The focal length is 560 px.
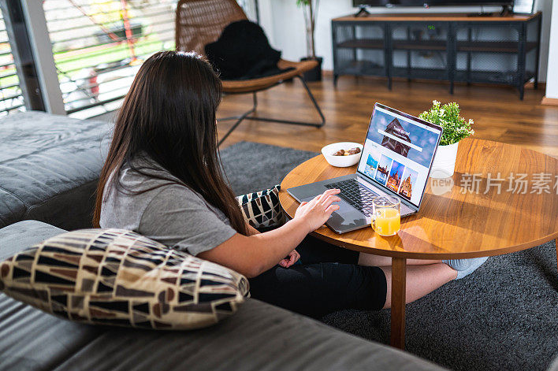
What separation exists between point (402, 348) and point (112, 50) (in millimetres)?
3545

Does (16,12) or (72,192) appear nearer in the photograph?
(72,192)

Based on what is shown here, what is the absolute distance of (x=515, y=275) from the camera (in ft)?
6.60

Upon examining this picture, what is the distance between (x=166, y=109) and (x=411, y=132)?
693mm

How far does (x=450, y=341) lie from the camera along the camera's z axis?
168 cm

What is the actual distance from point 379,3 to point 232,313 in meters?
4.25

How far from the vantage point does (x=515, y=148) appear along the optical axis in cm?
207

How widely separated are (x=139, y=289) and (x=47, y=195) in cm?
122

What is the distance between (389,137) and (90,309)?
3.26 ft

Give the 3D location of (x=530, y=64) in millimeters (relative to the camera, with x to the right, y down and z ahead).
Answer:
(1943, -940, 4306)

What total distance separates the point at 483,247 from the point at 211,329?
28.4 inches

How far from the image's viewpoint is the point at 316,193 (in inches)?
70.5

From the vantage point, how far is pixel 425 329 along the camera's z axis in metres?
1.74

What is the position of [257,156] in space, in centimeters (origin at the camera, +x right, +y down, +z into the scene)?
(-13, -18, 347)

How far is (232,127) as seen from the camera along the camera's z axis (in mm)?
4123

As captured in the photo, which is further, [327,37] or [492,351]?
[327,37]

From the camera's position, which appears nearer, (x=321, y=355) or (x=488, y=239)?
(x=321, y=355)

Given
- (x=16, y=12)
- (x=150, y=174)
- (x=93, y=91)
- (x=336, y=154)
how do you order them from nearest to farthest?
(x=150, y=174) < (x=336, y=154) < (x=16, y=12) < (x=93, y=91)

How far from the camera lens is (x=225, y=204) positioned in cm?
141

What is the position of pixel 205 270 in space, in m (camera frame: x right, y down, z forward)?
(-0.14, 0.17, 1.09)

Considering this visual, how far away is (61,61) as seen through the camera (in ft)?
13.0

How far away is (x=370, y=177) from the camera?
1783 millimetres

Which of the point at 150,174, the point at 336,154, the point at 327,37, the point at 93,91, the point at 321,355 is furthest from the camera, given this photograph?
the point at 327,37
